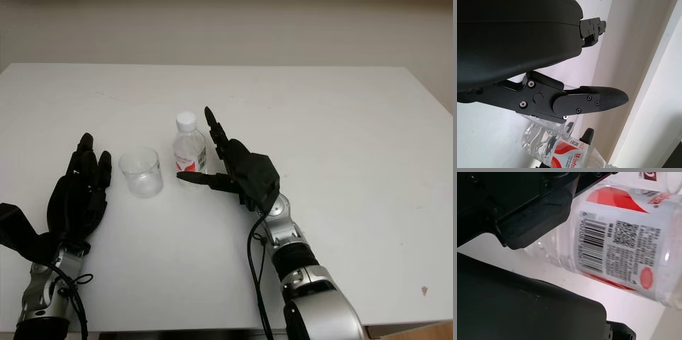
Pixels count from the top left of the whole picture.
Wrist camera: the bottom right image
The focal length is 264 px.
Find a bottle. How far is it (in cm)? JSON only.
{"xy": [670, 257], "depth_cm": 11.7}
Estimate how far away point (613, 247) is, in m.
0.13
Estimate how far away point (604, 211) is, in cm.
13.1
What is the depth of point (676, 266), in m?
0.12
